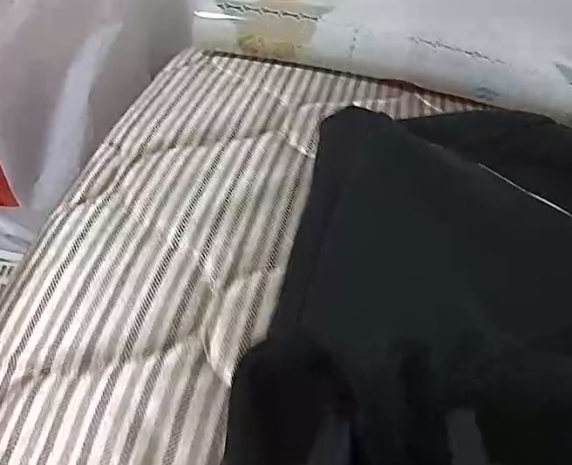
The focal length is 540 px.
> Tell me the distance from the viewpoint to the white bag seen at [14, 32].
31.6 centimeters
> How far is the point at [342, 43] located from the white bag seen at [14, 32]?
22.7 centimeters
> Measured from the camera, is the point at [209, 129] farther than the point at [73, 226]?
yes
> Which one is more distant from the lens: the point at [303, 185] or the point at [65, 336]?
the point at [303, 185]
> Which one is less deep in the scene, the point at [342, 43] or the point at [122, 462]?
the point at [122, 462]
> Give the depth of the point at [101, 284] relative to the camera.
23.1 centimeters
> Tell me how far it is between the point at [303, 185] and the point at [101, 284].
11.6 centimeters
